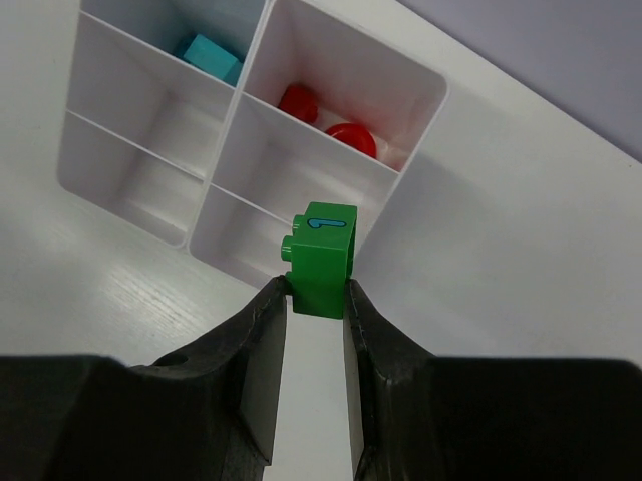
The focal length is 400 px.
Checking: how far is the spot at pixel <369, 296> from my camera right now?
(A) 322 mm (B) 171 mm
A
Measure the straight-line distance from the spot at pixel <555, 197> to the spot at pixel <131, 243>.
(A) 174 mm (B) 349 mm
B
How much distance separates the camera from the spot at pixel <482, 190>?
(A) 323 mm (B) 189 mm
A
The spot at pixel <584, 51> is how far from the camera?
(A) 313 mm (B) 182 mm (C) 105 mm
A
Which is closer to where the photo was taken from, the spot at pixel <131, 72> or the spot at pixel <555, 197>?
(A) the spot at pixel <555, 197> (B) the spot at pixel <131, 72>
B
